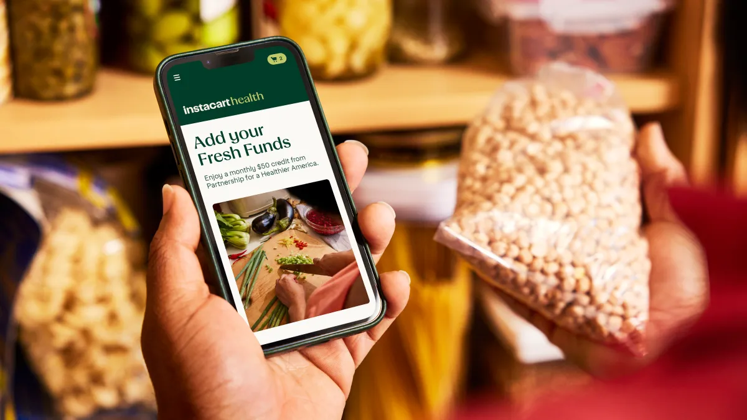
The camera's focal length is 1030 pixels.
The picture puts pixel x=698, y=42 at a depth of sixty-eight centimetres.
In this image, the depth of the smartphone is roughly forty-eight centimetres.
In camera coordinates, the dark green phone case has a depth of forty-seven centimetres.
